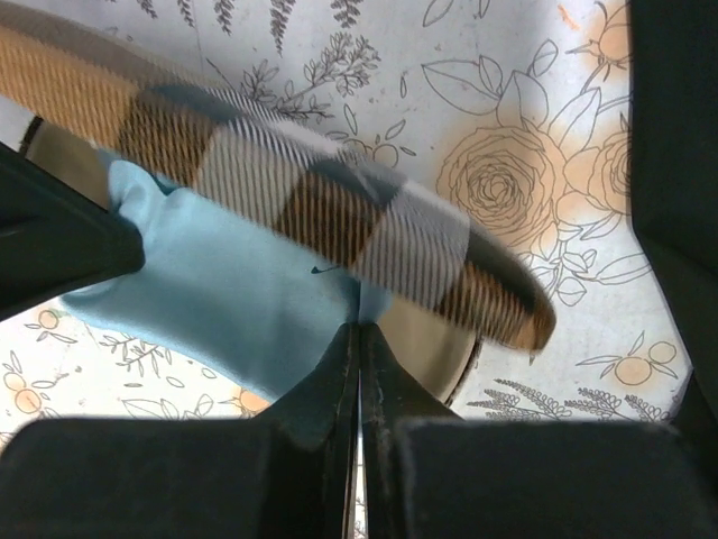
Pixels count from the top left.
| the point at (351, 118) z distance from camera | 15.7 cm |
| the point at (62, 366) camera distance | 20.0 cm |
| range to the point at (213, 435) | 3.3 cm |
| z offset the point at (646, 46) from the point at (565, 456) | 10.4 cm |
| the point at (401, 100) vs the point at (165, 116) closest | the point at (165, 116) |
| distance between the point at (565, 456) and the point at (646, 46) | 14.5 cm |
